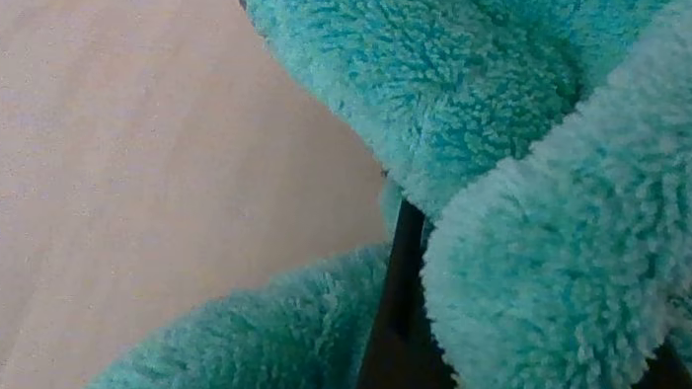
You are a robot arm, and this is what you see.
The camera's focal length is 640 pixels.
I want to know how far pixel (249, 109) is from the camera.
14.4 centimeters
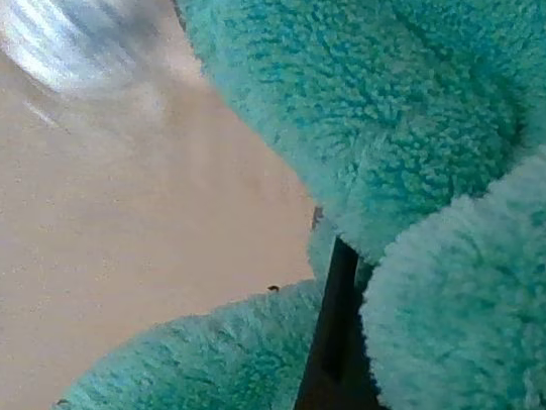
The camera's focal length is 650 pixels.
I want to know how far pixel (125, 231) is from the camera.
26.9 centimeters
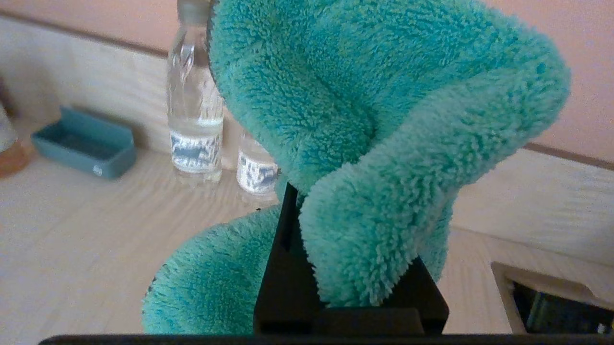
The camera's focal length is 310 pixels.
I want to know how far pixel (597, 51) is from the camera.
29.4 centimeters
